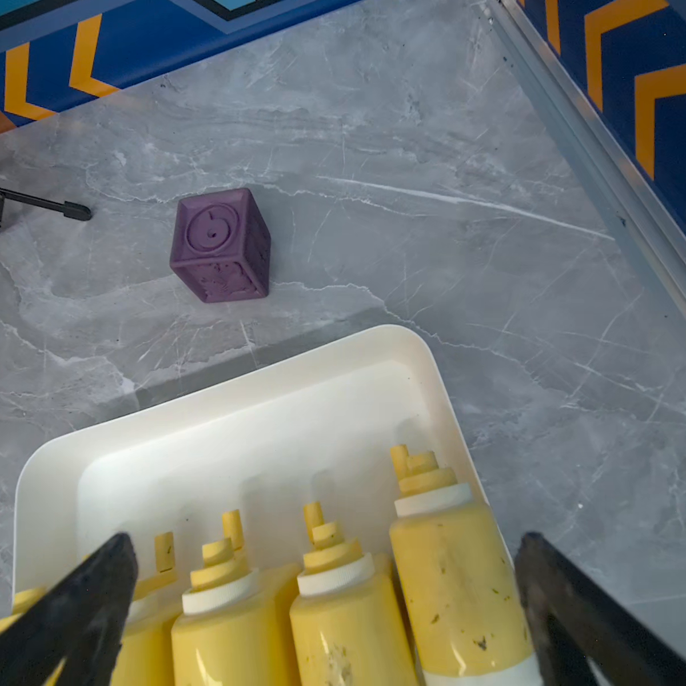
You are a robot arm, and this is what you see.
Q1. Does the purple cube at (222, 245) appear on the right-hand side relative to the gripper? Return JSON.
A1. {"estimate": false}

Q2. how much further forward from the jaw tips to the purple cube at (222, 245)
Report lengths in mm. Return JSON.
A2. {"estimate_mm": 199}

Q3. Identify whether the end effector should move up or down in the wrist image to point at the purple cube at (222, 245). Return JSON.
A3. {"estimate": "up"}

